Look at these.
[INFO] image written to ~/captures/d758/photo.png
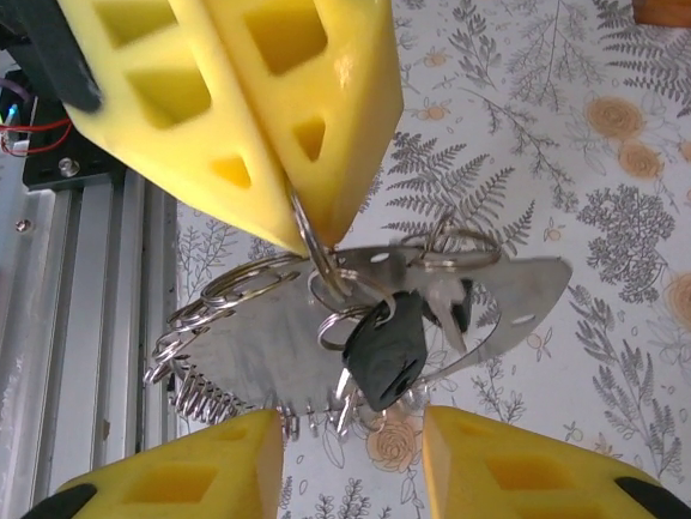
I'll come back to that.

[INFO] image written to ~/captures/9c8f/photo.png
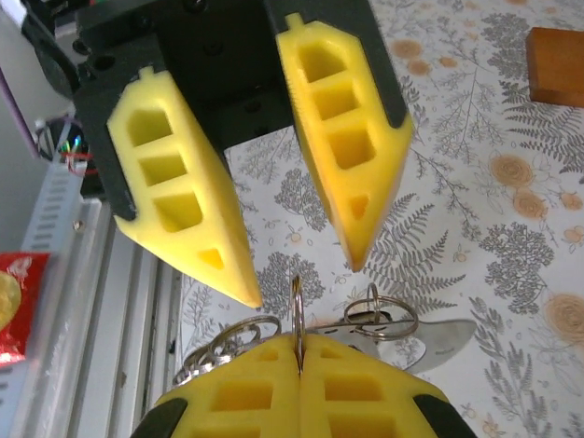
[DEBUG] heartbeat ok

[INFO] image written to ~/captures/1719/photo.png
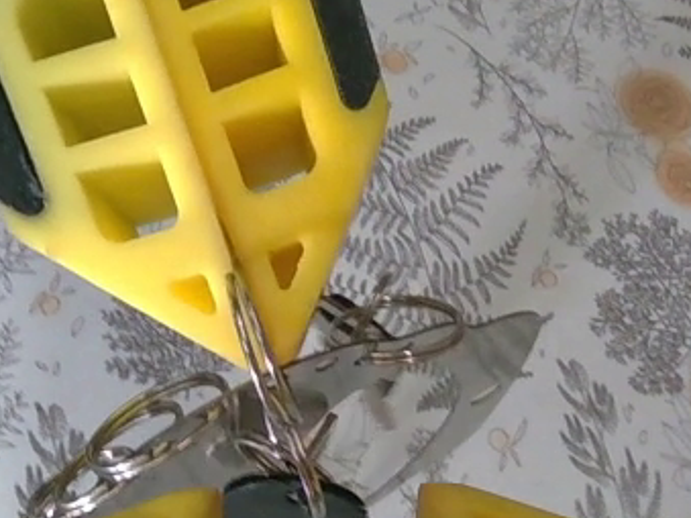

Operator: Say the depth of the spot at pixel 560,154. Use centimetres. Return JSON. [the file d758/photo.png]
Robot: {"result_cm": 32}
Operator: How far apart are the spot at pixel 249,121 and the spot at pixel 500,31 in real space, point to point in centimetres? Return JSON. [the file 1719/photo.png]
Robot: {"result_cm": 32}
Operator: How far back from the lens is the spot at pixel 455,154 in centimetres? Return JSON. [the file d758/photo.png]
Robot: {"result_cm": 33}
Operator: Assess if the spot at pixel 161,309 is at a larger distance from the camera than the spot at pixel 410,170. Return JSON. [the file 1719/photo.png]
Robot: {"result": false}
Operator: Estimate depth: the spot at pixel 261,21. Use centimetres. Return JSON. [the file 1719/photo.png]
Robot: {"result_cm": 10}
